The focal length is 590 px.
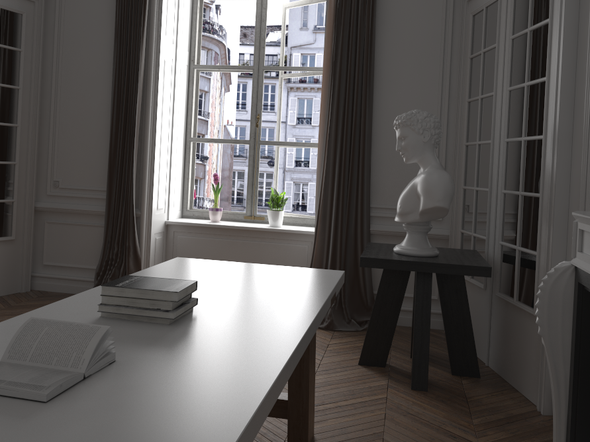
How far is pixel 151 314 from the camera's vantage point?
1.86 meters

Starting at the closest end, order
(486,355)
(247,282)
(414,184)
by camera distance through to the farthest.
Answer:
(247,282) → (414,184) → (486,355)

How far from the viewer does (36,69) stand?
5.22m

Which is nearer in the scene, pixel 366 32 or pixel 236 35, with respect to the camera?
pixel 366 32

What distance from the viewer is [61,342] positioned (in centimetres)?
144

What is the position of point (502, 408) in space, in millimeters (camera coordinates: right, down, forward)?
(1134, 1022, 3295)

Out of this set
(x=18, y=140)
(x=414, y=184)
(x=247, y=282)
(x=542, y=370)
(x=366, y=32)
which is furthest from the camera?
(x=18, y=140)

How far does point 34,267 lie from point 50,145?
115 centimetres

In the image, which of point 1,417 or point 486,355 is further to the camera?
point 486,355

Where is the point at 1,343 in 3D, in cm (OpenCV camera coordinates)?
(-79, 33, 161)

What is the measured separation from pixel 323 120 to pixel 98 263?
7.86ft

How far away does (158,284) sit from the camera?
6.41 ft

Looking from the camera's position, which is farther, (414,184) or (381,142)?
(381,142)

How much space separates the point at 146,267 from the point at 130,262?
7.2 inches

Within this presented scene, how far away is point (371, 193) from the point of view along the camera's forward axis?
16.0ft

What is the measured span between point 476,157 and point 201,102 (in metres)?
5.29

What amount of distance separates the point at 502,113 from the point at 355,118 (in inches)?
49.7

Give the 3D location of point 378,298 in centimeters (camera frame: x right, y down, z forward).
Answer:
(54, 50, 383)

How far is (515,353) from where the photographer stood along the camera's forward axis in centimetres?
361

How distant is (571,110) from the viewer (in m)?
3.09

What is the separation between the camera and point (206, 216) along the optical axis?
587cm

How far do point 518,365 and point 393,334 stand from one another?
2.50 ft

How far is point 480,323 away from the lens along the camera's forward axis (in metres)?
4.13
